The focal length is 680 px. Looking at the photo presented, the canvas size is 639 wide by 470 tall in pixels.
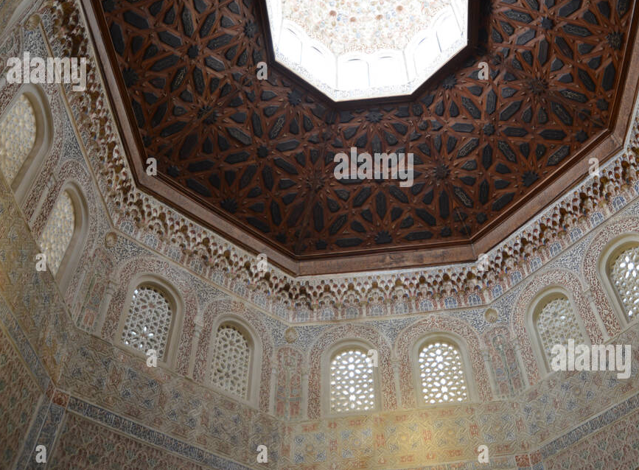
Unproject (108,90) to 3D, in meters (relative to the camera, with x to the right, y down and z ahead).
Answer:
(-2.65, -1.84, 8.74)

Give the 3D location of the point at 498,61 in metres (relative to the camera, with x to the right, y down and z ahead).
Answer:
(2.61, -2.53, 9.63)

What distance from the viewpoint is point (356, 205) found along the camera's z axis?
10.9 meters

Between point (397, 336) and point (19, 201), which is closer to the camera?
point (19, 201)

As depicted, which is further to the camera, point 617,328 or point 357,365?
point 357,365

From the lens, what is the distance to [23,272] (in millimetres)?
6762

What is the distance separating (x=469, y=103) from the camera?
399 inches

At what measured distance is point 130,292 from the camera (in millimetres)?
8666

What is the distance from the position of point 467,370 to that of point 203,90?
17.7 feet

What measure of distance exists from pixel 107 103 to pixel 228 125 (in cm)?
193

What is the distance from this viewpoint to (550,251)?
374 inches

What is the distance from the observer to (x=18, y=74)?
684 centimetres

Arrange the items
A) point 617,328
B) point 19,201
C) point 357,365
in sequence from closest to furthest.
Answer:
point 19,201, point 617,328, point 357,365

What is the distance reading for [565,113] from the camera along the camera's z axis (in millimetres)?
9483

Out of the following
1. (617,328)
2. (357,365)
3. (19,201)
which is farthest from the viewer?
(357,365)

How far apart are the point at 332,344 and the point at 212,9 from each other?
4.95 metres

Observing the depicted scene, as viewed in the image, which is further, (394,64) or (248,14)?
(394,64)

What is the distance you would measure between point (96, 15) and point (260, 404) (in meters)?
5.28

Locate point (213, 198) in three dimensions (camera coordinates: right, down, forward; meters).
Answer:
(-1.57, -0.55, 10.30)

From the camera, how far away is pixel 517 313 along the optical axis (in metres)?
9.51

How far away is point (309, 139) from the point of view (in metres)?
10.6

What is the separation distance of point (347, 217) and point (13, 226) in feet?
17.8

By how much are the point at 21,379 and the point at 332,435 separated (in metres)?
3.91
